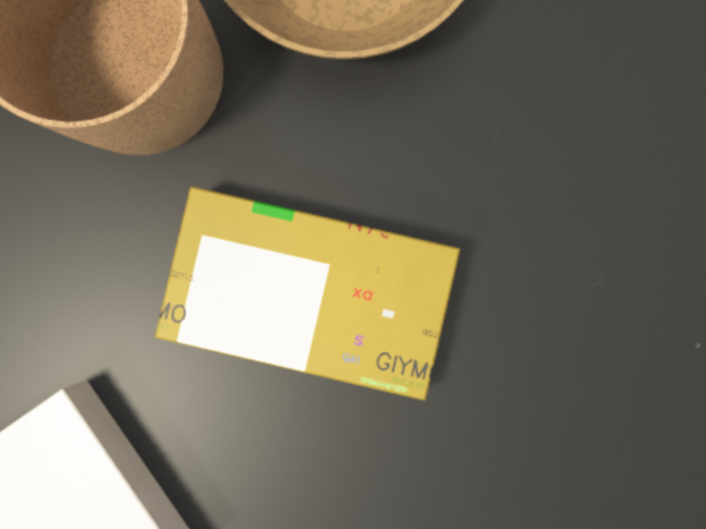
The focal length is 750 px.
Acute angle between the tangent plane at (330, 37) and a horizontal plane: 52 degrees
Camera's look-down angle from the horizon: 89 degrees
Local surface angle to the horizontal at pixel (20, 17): 88 degrees
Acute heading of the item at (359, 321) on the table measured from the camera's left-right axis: 13 degrees
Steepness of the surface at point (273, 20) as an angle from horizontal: 58 degrees
